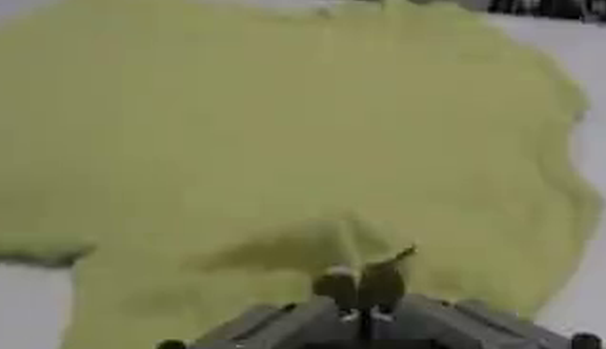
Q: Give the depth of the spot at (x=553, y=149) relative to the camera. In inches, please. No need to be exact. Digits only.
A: 15
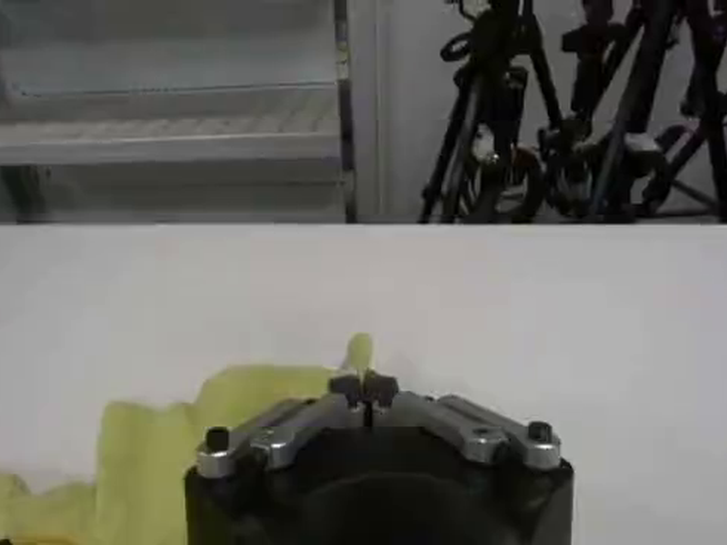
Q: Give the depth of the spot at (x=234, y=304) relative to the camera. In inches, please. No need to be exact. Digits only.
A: 12
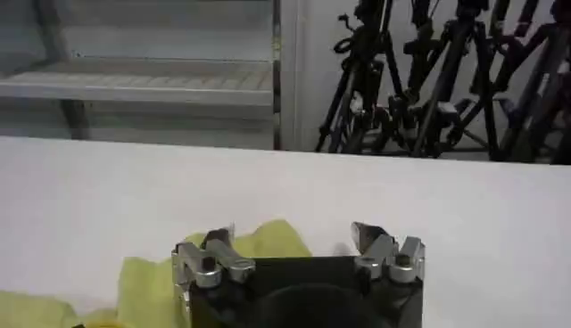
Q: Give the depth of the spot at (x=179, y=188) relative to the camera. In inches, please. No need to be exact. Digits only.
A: 12
